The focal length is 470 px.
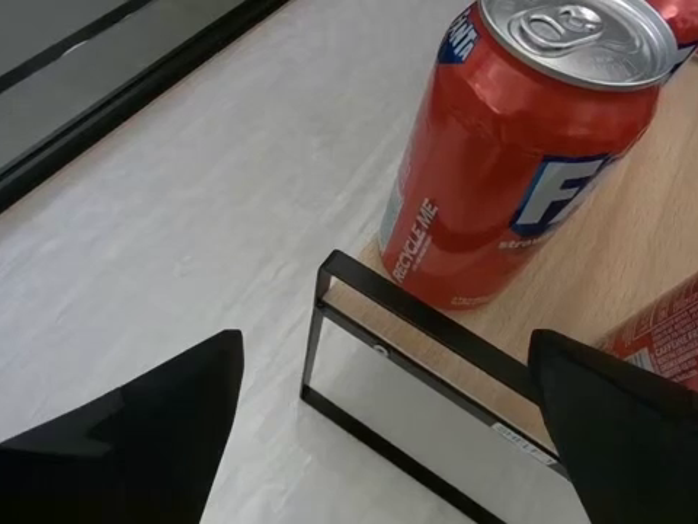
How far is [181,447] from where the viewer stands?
0.076 metres

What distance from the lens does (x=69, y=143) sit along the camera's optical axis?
409mm

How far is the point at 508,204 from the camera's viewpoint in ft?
0.473

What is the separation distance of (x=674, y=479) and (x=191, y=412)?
0.240ft

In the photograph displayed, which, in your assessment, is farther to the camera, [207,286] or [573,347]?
[207,286]

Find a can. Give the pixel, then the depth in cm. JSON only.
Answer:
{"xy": [524, 146], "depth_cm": 12.6}

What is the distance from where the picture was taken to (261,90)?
485 millimetres

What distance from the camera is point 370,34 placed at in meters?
0.559

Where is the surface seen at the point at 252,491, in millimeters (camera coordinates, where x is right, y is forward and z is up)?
(-62, 296, -146)

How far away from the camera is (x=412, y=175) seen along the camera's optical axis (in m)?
0.166

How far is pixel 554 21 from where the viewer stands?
0.126 metres

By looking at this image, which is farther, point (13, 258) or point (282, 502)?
point (13, 258)

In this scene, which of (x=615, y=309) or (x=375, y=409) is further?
(x=375, y=409)

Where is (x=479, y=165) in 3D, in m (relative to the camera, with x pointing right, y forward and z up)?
(0.037, 0.137, 0.028)

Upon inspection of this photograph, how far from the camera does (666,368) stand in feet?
0.489

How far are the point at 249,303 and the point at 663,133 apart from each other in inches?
12.15

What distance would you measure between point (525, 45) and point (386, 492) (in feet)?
0.910

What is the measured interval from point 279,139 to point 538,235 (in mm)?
341
